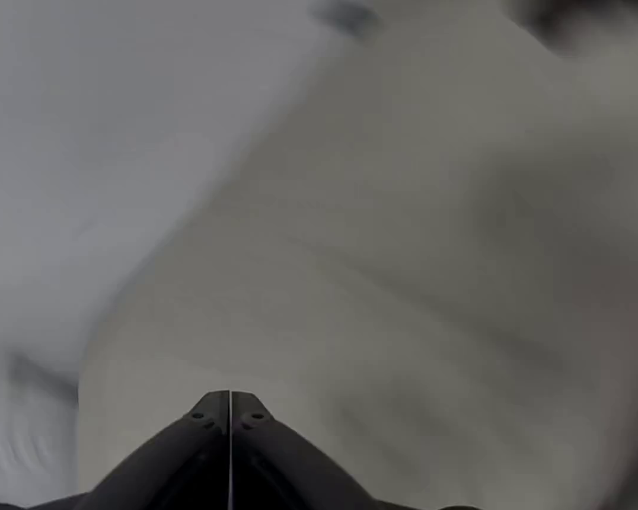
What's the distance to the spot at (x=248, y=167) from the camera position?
Depth: 0.644 meters.
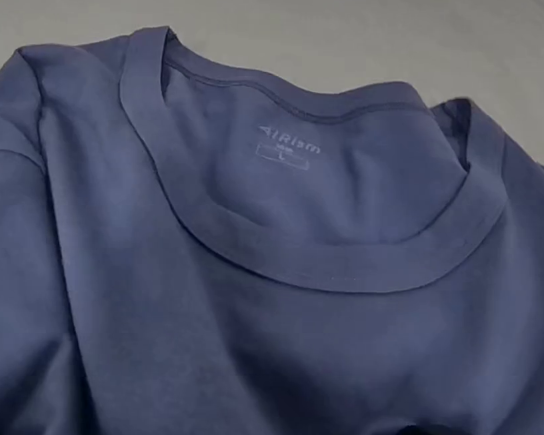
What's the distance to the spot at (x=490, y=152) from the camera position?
Depth: 0.151 meters.
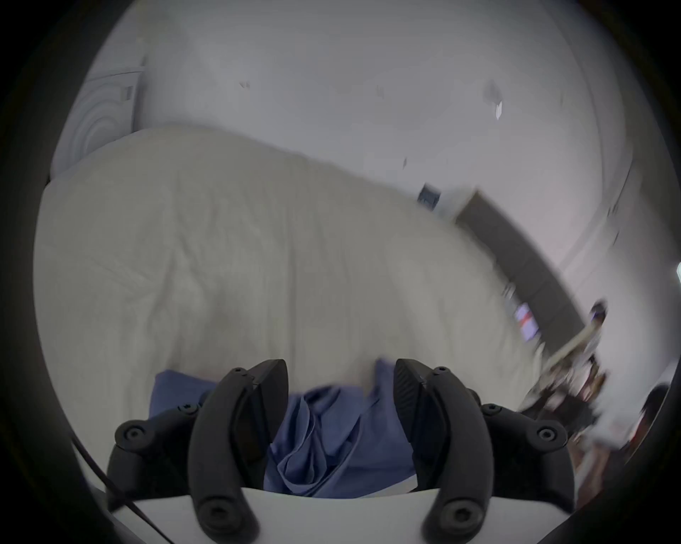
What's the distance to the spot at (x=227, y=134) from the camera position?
Depth: 0.714 meters.
